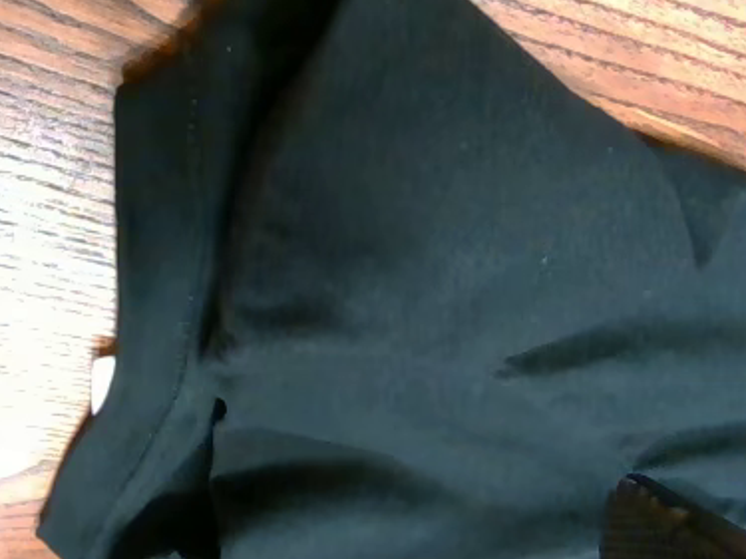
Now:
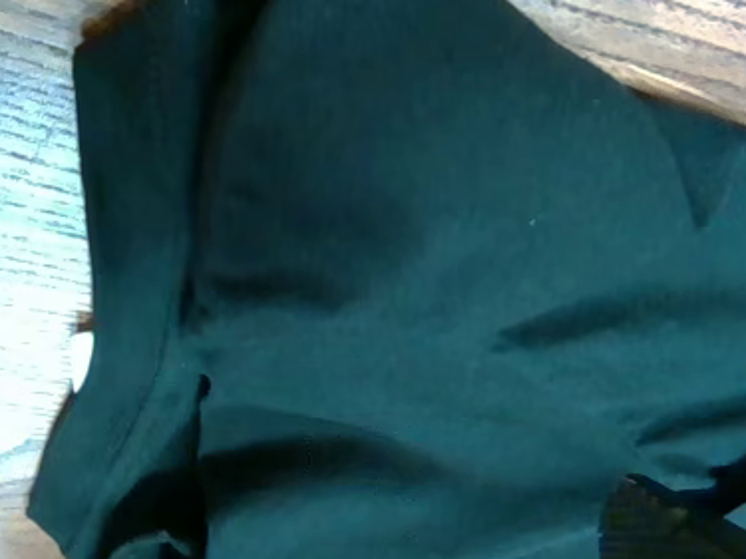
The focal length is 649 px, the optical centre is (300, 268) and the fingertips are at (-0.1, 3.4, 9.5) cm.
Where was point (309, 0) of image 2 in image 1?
[351, 54]
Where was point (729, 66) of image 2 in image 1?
[729, 112]
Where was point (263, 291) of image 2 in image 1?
[287, 321]
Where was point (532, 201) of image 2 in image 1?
[545, 240]
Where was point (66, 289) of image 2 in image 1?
[91, 314]
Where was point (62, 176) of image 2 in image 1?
[96, 206]
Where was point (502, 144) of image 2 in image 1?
[521, 187]
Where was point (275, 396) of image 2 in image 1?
[288, 420]
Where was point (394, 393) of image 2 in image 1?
[403, 418]
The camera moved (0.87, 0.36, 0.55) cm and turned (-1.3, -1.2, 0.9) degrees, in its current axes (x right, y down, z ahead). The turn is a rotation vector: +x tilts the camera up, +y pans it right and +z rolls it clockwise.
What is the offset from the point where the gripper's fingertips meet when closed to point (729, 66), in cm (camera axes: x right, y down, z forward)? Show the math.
Same point in image 1: (729, 112)
Lens distortion: small
Without the rotation = (729, 112) rotated by (1.3, 1.2, -0.9) degrees = (749, 87)
Parallax in y = 87 - 66 = 21 px
Pixels from centre = 87 - 268 = -181 px
Depth = (focal length * move down - pixels from centre * move ahead) / parallax = (649 * 0.36 - (-181) * 0.55) / 21 = (233.64 - (-99.55)) / 21 = 333.19 / 21 = 15.9 cm
Right of the camera = (x - centre x) * depth / focal length = (729 - 300) * 15.9 / 649 = 10.5 cm
Down from the camera = (y - centre y) * depth / focal length = (66 - 268) * 15.9 / 649 = -4.9 cm
From the fingertips = (right, down, depth) - fingertips = (10.5, -4.9, 15.9) - (-0.1, 3.4, 9.5) = (10.6, -8.3, 6.4) cm
Between the fingers? no
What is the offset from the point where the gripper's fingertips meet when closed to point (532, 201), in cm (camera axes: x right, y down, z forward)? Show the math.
Same point in image 1: (545, 240)
Lens distortion: small
Without the rotation = (545, 240) rotated by (1.3, 1.2, -0.9) degrees = (560, 221)
Parallax in x = 560 - 532 = 28 px
Pixels from centre = 560 - 300 = 260 px
Depth = (focal length * move right - pixels from centre * move ahead) / parallax = (649 * 0.87 - 260 * 0.55) / 28 = (564.63 - 143) / 28 = 421.63 / 28 = 15.1 cm
Right of the camera = (x - centre x) * depth / focal length = (532 - 300) * 15.1 / 649 = 5.4 cm
Down from the camera = (y - centre y) * depth / focal length = (201 - 268) * 15.1 / 649 = -1.6 cm
From the fingertips = (right, down, depth) - fingertips = (5.4, -1.6, 15.1) - (-0.1, 3.4, 9.5) = (5.5, -5.0, 5.6) cm
Between the fingers? no
